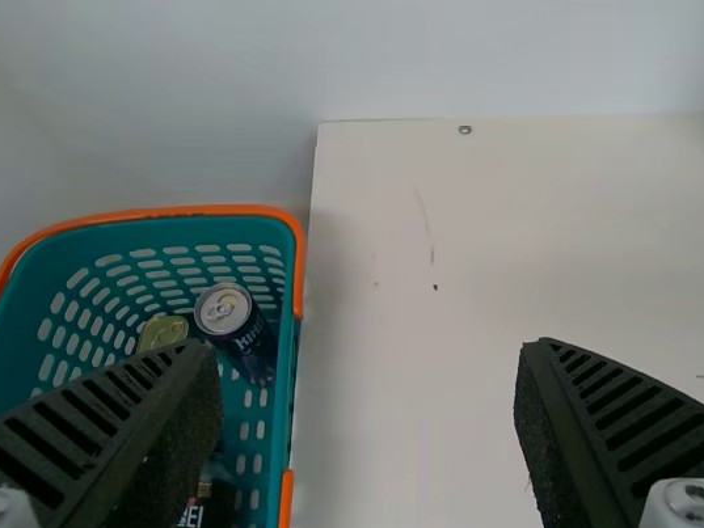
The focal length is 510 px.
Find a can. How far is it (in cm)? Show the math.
Position in the image: (228, 317)
Opposite edges: (222, 351), (261, 314)
Size in the image = sqrt((261 - 222)^2 + (351 - 314)^2) = 54 px
True size ≈ 5.2 cm
Distance from the camera = focal length * true size / size in the image = 510 * 5.2 / 54 = 49.1 cm
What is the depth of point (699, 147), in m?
0.564
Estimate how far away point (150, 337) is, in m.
0.584
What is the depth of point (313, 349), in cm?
47.3
